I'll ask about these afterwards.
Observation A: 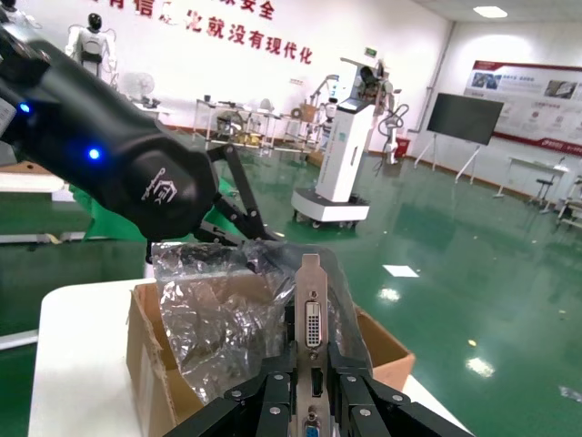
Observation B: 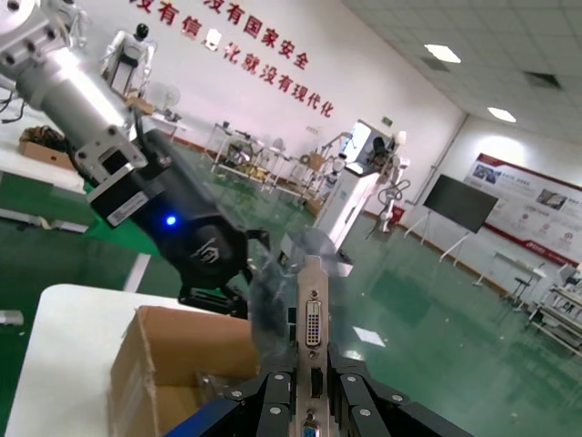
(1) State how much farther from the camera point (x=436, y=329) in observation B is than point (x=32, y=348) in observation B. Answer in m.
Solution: 3.03 metres
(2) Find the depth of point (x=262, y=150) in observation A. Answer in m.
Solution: 5.92 metres
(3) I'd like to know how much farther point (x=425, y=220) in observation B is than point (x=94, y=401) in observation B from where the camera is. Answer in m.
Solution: 6.59 metres
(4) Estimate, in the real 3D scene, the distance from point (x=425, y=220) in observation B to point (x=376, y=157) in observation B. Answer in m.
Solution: 4.23 metres
